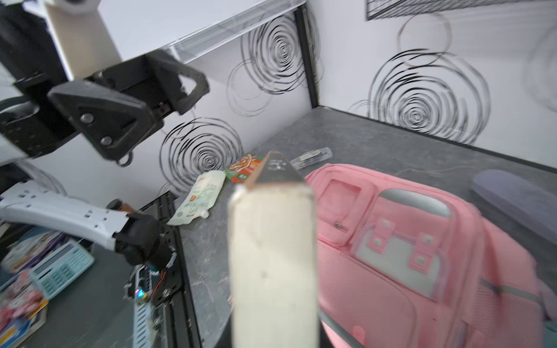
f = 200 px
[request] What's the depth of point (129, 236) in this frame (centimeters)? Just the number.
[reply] 40.3
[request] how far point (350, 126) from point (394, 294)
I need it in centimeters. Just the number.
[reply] 53.1
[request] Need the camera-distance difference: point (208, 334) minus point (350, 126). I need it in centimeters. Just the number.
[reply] -32.8
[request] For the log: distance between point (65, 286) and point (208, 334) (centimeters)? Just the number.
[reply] 50.0
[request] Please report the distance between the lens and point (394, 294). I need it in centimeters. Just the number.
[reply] 27.5
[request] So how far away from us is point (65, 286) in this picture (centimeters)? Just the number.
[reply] 54.8
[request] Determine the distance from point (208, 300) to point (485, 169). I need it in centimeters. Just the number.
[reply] 64.7
